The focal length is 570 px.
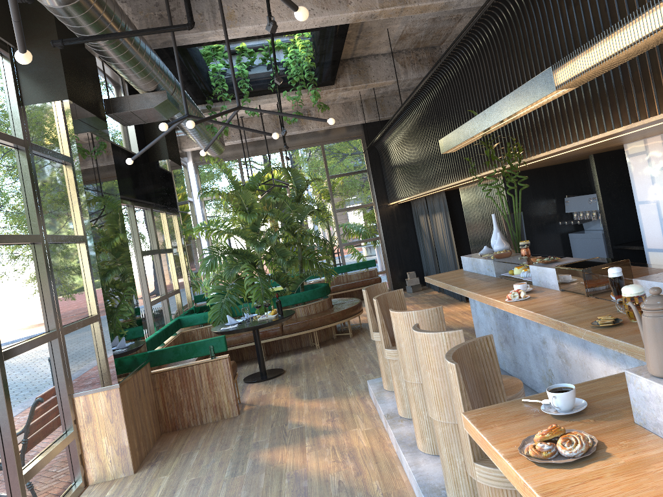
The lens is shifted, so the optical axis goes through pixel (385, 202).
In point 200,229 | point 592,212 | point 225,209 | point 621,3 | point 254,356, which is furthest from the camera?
point 225,209

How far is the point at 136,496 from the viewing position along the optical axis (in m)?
4.42

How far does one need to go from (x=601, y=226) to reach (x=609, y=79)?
312 centimetres

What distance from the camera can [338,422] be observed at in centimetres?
522

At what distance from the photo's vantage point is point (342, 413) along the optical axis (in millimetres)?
5470

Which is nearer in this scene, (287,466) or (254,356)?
(287,466)

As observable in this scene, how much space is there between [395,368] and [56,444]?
8.87ft

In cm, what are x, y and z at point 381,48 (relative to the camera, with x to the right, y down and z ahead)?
(-8, -248, 928)

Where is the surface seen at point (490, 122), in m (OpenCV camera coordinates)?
(0.83, -0.64, 4.58)

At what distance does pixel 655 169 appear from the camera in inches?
207

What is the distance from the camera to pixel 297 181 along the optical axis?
390 inches

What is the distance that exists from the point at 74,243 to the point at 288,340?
456cm

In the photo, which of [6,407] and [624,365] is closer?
[624,365]

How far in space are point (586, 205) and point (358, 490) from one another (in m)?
4.50

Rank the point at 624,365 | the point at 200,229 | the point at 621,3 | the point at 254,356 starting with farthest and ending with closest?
the point at 200,229 > the point at 254,356 > the point at 621,3 > the point at 624,365

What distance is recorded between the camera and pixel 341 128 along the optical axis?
13566 mm

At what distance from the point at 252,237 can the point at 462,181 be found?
3.90 metres

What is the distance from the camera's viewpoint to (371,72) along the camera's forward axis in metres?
9.51

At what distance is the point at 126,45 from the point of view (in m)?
4.76

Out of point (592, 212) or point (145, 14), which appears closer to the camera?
point (145, 14)

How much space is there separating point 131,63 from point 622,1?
4035 mm

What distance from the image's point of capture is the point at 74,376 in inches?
192

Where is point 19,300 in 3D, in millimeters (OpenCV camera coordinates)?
(-2808, 752, 4404)
